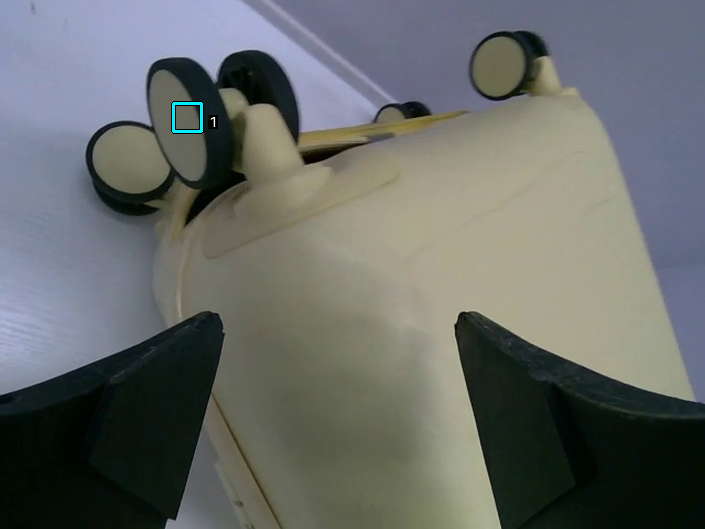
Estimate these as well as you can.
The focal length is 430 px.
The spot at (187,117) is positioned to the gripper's left.
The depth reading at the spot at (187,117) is 171 millimeters.
